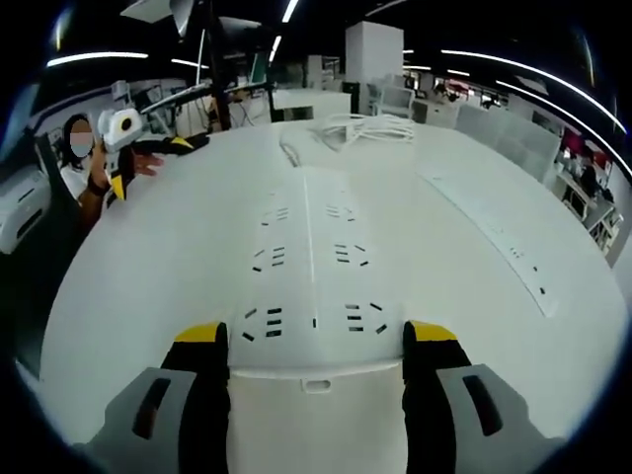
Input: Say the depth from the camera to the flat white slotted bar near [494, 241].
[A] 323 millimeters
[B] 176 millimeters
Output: B
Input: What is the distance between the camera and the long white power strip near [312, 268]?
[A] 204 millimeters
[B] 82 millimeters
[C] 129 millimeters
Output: C
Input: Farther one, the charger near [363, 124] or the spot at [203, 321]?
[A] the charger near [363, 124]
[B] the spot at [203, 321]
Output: A
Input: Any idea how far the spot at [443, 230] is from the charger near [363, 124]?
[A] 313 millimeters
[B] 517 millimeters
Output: A
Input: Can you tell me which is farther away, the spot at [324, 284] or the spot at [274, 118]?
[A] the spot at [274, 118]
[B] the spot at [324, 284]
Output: A
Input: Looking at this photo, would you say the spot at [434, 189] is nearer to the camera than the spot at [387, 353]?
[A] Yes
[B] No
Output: B
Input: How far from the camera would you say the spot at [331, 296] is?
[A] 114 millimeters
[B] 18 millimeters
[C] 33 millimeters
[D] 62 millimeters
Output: A
